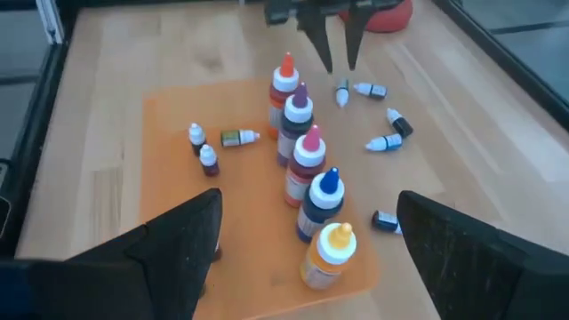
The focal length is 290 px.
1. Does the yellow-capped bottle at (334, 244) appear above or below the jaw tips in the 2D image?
Below.
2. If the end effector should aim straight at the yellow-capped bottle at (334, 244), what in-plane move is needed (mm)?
25mm to the right and 72mm down.
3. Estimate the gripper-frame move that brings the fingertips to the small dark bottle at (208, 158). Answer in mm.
93mm to the left, 53mm down and 198mm forward.
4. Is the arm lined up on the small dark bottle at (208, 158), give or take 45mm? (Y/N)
N.
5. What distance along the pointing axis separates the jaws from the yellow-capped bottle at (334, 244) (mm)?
76mm.
